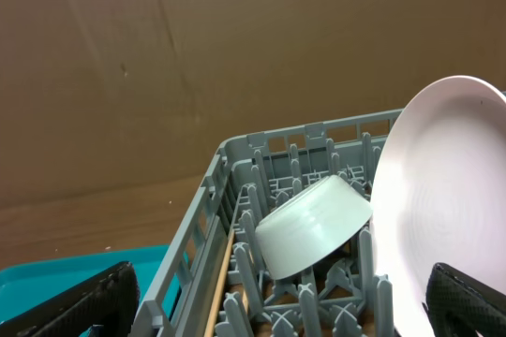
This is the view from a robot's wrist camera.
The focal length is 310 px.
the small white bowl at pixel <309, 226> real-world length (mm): 97
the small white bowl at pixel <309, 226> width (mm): 53
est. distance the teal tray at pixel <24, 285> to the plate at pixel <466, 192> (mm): 527
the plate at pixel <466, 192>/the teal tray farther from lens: teal tray
